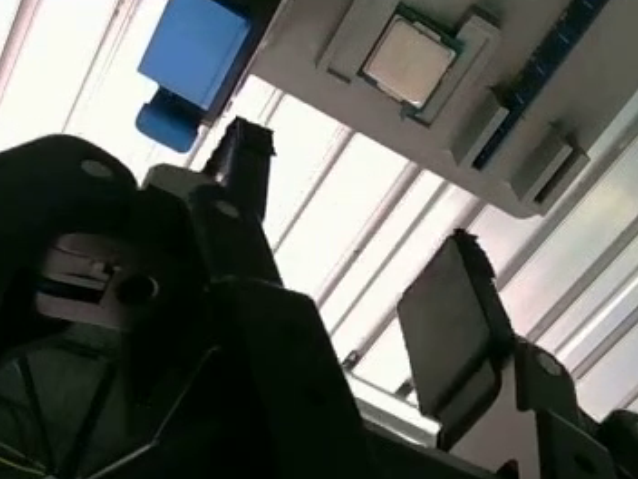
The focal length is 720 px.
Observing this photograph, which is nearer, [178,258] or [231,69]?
[178,258]

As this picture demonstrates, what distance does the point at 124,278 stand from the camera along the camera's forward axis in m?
0.100

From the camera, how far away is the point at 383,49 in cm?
32.9

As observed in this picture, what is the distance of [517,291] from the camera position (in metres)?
0.406

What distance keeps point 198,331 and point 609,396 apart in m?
0.407

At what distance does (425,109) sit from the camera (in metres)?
0.337

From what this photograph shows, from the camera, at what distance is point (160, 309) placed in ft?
0.335

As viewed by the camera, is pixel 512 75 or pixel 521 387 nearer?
pixel 521 387

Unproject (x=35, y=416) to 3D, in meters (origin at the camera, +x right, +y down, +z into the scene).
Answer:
(-0.600, 0.374, 1.495)

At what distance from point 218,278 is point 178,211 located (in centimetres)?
2.1

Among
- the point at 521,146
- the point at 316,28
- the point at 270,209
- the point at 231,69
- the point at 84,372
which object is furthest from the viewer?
the point at 84,372

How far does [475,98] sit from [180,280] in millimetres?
268

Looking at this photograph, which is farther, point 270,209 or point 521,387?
point 270,209

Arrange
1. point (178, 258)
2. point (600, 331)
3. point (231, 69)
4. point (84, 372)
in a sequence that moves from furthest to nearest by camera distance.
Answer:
point (84, 372) > point (600, 331) > point (231, 69) > point (178, 258)

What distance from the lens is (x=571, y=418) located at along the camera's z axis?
0.352 ft

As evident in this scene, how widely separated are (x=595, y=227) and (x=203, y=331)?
1.103 ft

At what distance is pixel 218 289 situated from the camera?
0.296 feet

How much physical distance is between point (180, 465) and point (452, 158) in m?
0.303

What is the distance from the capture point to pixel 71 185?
0.098 meters

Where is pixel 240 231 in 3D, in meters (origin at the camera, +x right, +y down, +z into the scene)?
(-0.012, -0.001, 0.107)

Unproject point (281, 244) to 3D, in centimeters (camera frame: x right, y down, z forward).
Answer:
(-2.1, 0.3, 39.6)

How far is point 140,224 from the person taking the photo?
103 mm
